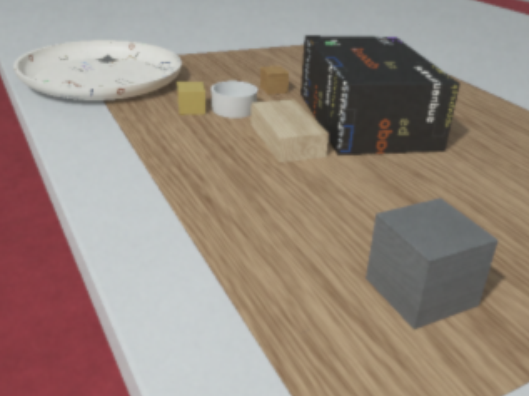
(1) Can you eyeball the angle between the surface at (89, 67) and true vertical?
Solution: 90 degrees.
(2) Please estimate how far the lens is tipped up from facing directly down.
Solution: 59 degrees.
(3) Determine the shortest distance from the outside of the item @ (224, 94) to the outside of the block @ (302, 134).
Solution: 1.6cm.
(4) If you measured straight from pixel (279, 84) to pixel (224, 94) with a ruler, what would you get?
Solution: 5.7cm.
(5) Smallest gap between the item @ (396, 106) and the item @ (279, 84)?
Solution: 1.2cm.
